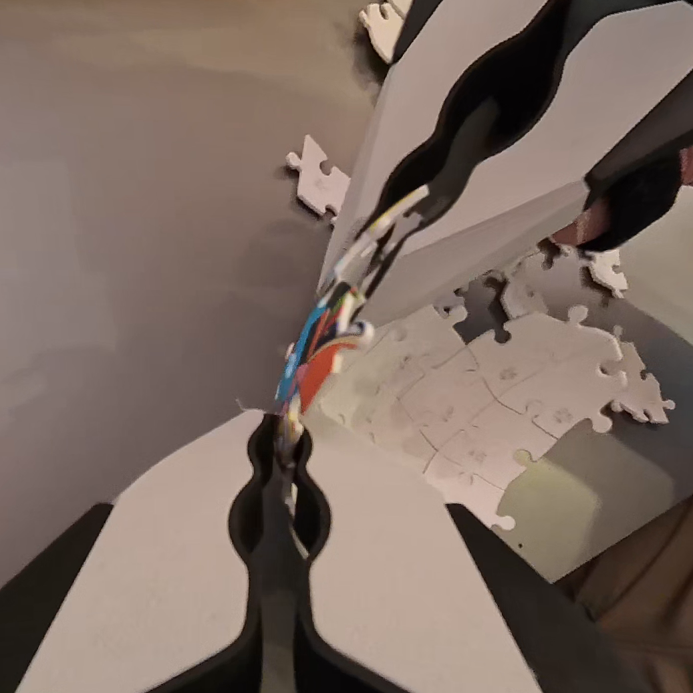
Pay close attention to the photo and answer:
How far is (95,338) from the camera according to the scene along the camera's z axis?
0.155m

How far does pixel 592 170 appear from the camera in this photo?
0.144 meters

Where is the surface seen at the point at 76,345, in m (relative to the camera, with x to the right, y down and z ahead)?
(-0.080, 0.001, 0.151)

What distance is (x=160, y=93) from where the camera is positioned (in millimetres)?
204

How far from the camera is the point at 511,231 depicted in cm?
14.9

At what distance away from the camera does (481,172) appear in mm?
151

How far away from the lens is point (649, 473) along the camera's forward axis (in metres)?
0.282

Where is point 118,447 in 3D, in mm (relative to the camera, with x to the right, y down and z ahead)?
(-67, 30, 146)

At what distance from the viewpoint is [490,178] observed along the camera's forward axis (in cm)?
15.0

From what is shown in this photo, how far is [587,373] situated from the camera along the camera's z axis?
0.701 feet

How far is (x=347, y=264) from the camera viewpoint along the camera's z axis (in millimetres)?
138

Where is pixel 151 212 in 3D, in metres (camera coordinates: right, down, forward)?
(-0.066, -0.041, 0.182)
